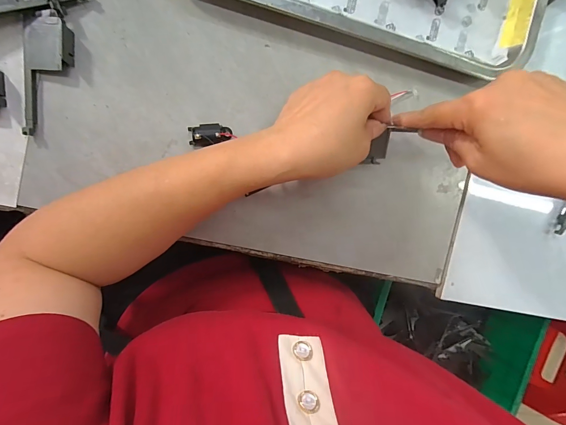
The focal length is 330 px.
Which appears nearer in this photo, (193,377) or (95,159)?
(193,377)

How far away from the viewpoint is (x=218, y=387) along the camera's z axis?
0.187 meters

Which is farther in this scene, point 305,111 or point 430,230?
point 430,230

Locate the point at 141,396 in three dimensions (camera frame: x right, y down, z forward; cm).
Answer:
(-7.8, 10.1, 17.2)

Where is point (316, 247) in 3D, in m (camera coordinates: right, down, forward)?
(0.031, 0.033, 0.320)

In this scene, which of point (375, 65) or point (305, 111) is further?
point (375, 65)

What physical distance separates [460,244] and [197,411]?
0.301 m

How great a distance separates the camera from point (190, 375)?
0.621ft

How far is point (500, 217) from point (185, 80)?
13.43 inches

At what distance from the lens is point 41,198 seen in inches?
10.07

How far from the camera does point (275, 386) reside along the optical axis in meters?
0.205

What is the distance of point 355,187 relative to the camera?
31.7 centimetres

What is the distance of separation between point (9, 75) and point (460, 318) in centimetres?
94.3

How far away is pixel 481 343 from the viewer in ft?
2.775

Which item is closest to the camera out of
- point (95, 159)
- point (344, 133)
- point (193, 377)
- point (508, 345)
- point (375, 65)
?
point (193, 377)

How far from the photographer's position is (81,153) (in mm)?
258

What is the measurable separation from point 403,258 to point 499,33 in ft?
0.785

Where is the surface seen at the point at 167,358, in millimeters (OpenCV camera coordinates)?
(-72, 91, 196)

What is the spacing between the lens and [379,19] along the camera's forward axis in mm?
313

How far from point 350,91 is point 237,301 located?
0.682 ft

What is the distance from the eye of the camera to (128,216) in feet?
0.686

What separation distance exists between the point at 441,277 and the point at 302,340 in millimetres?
193

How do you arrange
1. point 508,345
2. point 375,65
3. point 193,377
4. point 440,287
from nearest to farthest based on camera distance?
point 193,377
point 375,65
point 440,287
point 508,345
